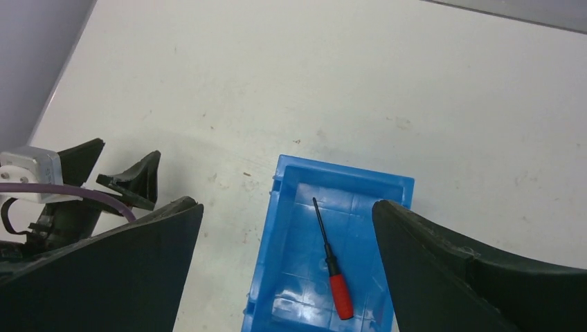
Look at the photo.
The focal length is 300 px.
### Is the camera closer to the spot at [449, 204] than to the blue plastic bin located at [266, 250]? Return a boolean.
False

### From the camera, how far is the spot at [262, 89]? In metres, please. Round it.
0.48 metres.

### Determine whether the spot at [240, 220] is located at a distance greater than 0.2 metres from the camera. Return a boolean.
True

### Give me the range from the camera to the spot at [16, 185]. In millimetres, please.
262 millimetres.

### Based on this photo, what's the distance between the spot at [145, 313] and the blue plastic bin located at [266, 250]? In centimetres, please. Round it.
24 centimetres.

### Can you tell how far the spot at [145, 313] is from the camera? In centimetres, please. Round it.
9 centimetres.

